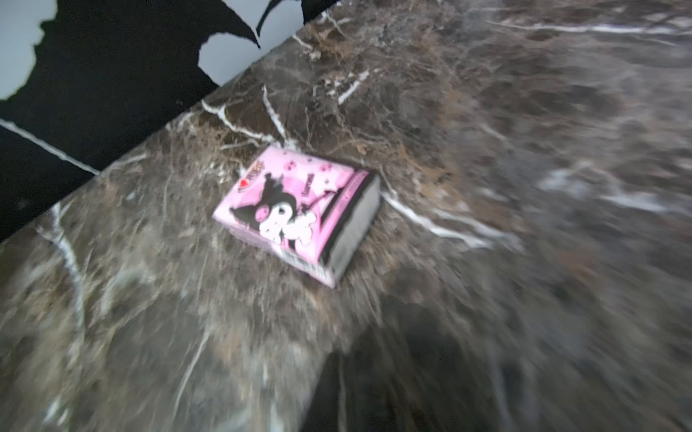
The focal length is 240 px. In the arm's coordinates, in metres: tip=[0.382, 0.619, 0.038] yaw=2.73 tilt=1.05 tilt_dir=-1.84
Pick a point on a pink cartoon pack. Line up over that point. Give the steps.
Pink cartoon pack: at (301, 206)
Spot straight below the gripper: (350, 363)
Gap right in the image ≈ -0.016 m
Gap up in the image ≈ 0.057 m
Image right, in the arm's axes = (cos(yaw), sin(yaw)) = (cos(2.73), sin(2.73)) = (-0.916, 0.400)
Image up, in the arm's axes = (-sin(yaw), cos(yaw)) = (-0.400, -0.916)
Move = gap right * image right + gap up * image up = -0.016 * (-0.916, 0.400) + 0.057 * (-0.400, -0.916) = (-0.008, -0.059) m
New position = tip + move = (0.382, 0.619) + (-0.008, -0.059) = (0.374, 0.560) m
Length of the move = sqrt((-0.008)^2 + (-0.059)^2) = 0.060 m
Lined up before the move (within 0.02 m)? 0.060 >= 0.02, so no
